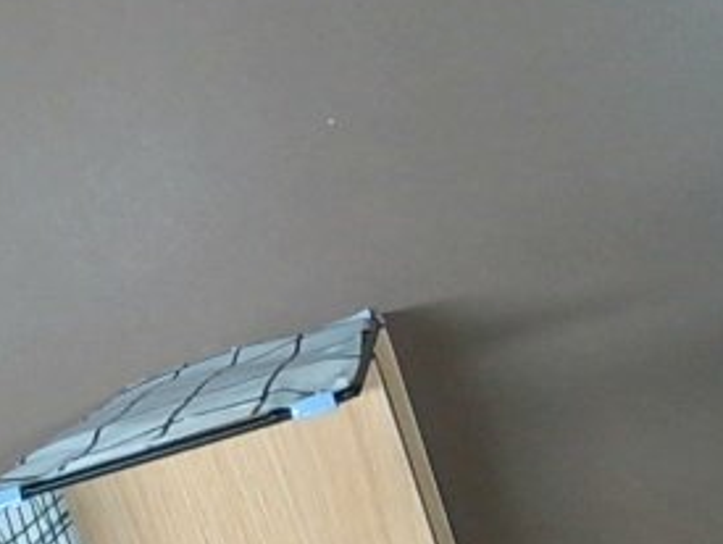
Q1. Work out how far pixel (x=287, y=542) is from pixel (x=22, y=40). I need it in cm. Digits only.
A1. 32.7

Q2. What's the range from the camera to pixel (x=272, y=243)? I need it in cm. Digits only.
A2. 58.1

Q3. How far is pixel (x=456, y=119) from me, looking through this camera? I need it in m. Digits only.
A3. 0.574

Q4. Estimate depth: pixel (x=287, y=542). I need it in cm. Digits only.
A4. 45.3

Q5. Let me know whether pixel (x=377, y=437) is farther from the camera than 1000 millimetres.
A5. No.

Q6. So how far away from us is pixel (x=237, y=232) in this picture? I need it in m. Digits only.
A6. 0.581

